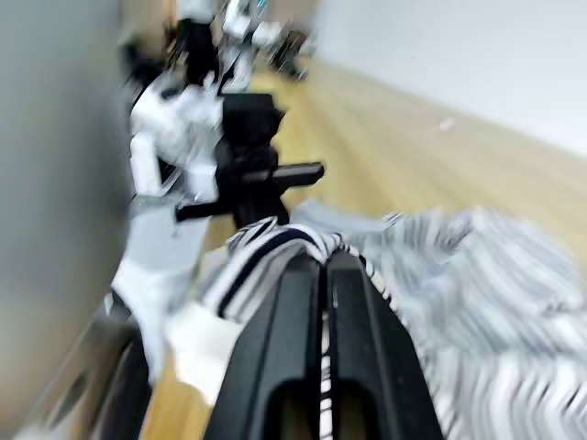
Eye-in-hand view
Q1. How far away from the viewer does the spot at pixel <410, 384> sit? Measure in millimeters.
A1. The depth is 55 mm.

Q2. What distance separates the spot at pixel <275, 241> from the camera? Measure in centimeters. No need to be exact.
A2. Looks like 10 cm.

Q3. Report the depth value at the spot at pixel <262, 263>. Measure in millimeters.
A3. Around 96 mm.

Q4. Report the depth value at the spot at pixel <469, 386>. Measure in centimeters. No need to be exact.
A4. I'd estimate 14 cm.

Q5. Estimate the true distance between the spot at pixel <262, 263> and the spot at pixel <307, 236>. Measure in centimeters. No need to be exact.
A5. Approximately 2 cm.

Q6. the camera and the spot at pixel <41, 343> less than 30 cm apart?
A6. Yes

